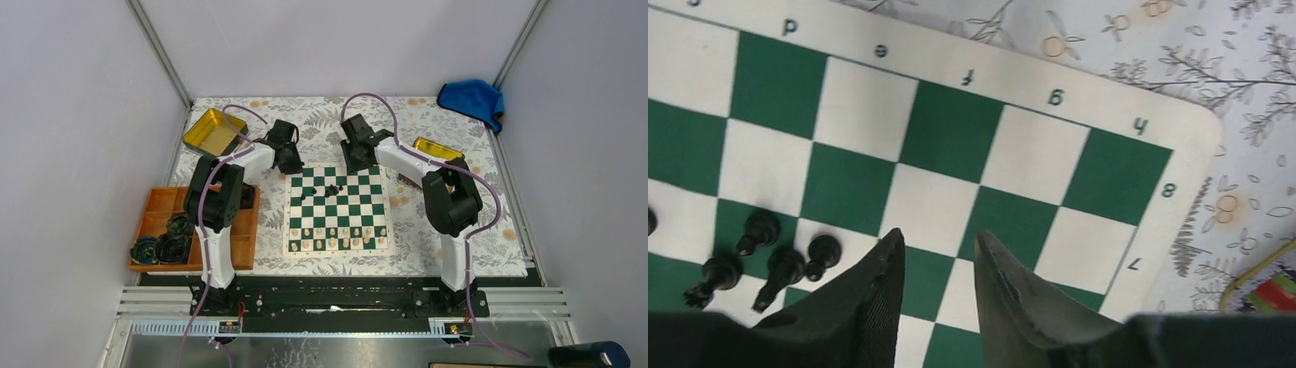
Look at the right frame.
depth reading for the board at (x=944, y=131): 18 cm
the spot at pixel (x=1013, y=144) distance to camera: 19 cm
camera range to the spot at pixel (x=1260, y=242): 21 cm
